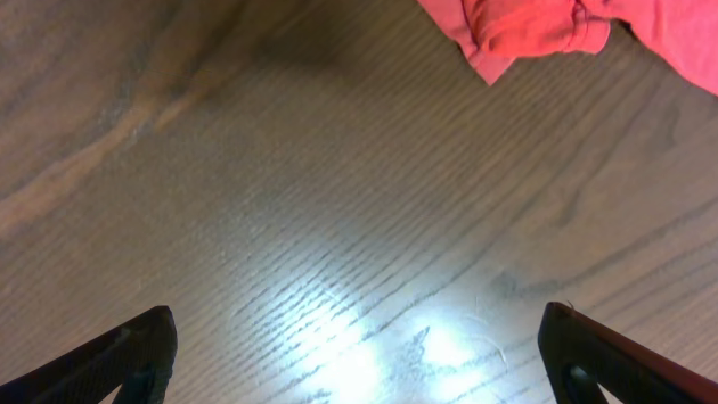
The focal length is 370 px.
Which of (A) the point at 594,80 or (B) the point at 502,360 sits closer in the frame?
(A) the point at 594,80

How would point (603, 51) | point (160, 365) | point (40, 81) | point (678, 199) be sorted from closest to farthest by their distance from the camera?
point (160, 365), point (40, 81), point (603, 51), point (678, 199)

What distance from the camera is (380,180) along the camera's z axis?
203mm

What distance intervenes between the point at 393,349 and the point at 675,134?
209 millimetres

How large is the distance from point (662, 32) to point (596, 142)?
64 millimetres

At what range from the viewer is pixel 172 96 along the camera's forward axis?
0.18 m

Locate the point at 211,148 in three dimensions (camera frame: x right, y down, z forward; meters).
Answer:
(-0.077, -0.028, 0.191)

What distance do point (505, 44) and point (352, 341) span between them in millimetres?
184

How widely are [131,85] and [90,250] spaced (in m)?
0.09

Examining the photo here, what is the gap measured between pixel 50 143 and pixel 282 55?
125 mm

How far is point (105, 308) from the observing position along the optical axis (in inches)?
7.90

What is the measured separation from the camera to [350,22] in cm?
18.7

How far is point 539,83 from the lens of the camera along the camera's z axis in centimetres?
20.3

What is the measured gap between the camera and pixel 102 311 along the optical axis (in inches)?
7.90

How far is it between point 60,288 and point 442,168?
0.22m

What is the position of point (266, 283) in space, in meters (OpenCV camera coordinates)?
(-0.052, 0.046, 0.207)

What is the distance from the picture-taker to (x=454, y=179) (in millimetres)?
208

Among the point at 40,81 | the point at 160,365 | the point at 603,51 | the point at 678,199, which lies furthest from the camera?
the point at 678,199

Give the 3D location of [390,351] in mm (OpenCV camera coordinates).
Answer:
(19, 90, 223)

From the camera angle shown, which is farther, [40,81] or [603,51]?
[603,51]

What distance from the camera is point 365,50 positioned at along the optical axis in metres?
0.19

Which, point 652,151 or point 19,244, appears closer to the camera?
point 19,244

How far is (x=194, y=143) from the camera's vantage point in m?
0.19
